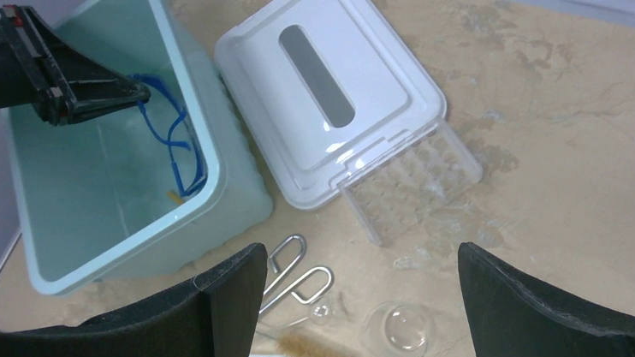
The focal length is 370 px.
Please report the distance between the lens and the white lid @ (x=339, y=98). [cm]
It's roughly 44.2 cm from the lens.
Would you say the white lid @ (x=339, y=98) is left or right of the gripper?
Left for the white lid @ (x=339, y=98).
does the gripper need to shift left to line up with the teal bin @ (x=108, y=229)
Yes
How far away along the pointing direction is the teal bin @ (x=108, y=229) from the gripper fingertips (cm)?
16.8 cm.
